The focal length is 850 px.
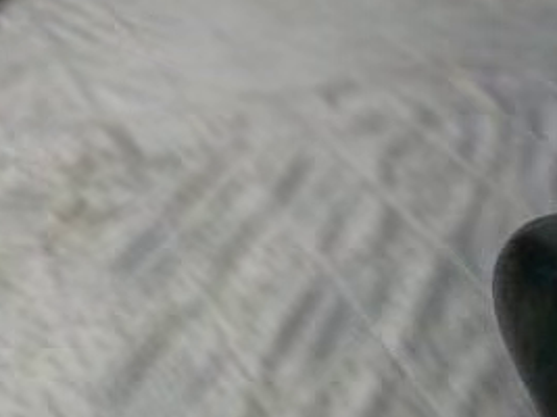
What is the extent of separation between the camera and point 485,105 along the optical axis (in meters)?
0.86

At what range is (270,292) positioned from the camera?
60.3cm

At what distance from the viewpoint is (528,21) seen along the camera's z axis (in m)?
1.05

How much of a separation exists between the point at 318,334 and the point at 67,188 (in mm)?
266

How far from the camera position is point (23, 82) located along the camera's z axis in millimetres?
881

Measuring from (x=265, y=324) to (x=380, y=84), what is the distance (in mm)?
396

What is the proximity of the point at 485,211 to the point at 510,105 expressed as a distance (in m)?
0.20

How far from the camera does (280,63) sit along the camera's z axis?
93.3cm

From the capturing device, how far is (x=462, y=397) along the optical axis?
531 millimetres

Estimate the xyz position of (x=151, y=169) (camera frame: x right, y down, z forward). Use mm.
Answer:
(-112, -34, 739)

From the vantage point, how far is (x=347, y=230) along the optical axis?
0.67 metres

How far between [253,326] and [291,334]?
2.6 centimetres

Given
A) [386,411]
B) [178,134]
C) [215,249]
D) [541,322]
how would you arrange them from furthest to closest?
[178,134]
[215,249]
[386,411]
[541,322]

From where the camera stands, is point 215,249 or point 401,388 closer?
point 401,388

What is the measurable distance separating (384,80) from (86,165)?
336 mm

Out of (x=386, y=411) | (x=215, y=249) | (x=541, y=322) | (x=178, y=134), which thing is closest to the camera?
(x=541, y=322)

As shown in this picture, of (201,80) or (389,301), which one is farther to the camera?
(201,80)

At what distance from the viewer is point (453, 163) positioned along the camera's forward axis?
0.76 metres

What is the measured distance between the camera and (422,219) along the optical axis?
68.9cm

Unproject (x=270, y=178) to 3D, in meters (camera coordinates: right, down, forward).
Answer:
(-0.008, -0.026, 0.732)

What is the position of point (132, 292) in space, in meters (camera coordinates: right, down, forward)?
(-0.104, 0.060, 0.595)

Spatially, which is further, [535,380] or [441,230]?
[441,230]

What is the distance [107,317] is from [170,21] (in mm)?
547
